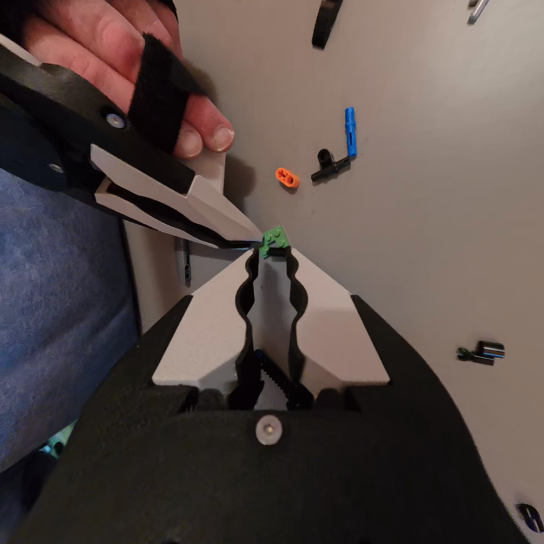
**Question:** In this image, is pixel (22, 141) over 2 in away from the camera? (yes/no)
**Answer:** Yes

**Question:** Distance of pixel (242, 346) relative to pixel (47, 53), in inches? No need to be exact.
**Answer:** 5

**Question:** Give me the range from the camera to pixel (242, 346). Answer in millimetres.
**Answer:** 72

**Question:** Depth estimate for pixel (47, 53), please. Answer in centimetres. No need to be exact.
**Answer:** 9

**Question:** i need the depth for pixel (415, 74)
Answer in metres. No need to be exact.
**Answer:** 0.11

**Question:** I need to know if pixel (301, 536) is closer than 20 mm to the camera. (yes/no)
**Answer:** No

